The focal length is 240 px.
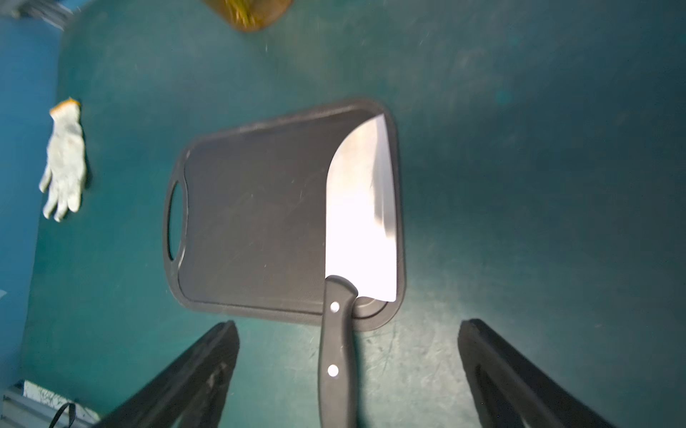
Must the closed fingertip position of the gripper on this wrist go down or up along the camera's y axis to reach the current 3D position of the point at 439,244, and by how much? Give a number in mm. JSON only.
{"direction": "up", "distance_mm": 21}

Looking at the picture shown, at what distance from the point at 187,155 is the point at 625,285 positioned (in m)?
0.456

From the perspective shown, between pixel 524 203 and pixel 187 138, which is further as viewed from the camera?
pixel 187 138

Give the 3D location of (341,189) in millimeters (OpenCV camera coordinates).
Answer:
(-1, -16, 240)

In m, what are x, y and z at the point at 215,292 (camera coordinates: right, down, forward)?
(-0.151, 0.095, 0.286)

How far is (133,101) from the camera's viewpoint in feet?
1.306

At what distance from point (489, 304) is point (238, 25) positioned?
1.349 feet

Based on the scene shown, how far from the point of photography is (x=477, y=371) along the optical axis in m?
0.085

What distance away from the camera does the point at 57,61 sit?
1.730 ft

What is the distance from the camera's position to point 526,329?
177 mm

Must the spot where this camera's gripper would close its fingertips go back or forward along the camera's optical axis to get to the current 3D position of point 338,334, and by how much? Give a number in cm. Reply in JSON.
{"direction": "forward", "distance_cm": 11.8}

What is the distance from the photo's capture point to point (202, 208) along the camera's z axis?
311mm

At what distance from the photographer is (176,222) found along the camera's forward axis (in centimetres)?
32.6

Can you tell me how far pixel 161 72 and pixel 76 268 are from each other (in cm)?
33.4

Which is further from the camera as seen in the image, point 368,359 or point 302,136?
point 302,136

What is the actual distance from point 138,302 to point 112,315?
0.200ft

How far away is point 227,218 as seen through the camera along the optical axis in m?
0.293

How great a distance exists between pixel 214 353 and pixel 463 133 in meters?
0.223

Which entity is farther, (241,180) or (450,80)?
(241,180)

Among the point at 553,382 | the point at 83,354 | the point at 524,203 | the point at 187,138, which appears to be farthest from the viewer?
the point at 83,354

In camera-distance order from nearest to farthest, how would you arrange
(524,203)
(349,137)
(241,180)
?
(524,203) → (349,137) → (241,180)

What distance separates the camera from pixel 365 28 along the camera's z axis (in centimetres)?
25.7

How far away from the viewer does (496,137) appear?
0.655 ft

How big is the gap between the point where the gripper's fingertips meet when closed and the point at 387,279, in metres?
0.126

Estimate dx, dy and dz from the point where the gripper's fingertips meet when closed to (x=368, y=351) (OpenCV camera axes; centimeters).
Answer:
(1.9, 7.1, 12.3)

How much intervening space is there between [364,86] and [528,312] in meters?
0.234

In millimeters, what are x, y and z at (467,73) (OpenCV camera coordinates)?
(112, -111, 214)
